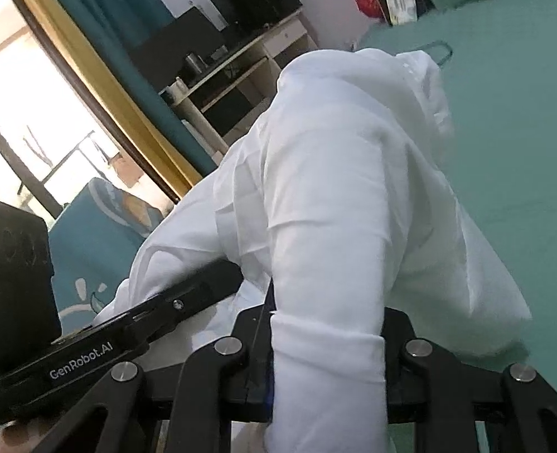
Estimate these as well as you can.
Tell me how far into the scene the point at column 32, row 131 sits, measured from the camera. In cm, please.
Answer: 226.7
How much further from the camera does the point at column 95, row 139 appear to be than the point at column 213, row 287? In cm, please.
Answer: 248.0
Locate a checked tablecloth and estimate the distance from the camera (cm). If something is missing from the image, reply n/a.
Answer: n/a
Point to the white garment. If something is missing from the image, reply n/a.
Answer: column 335, row 216
